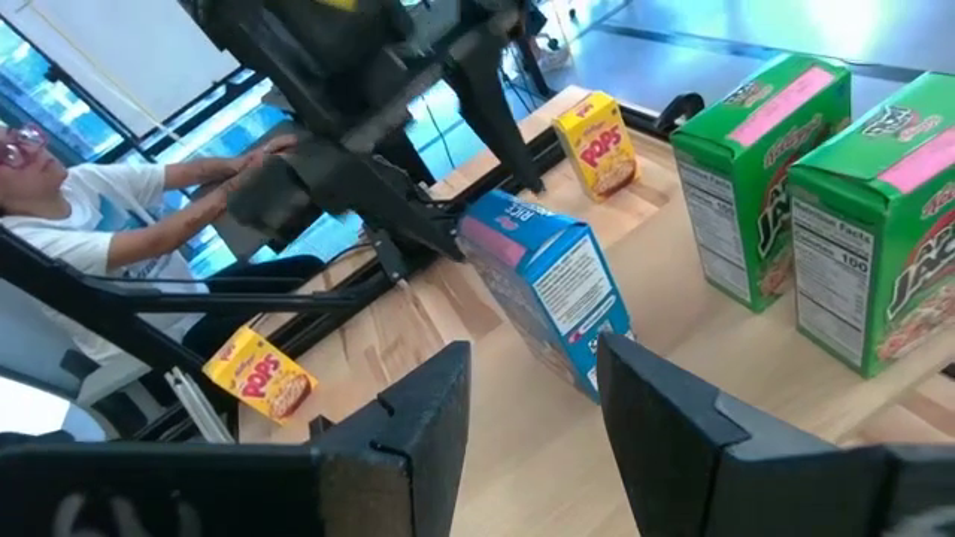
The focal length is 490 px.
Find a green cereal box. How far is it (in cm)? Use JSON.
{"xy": [748, 136], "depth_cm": 21.9}
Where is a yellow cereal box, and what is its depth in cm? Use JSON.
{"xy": [249, 367], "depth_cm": 59.6}
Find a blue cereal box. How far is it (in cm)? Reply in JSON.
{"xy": [531, 248], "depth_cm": 22.7}
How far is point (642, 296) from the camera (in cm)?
33.9
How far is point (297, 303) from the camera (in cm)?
70.4
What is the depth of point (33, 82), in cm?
240.7
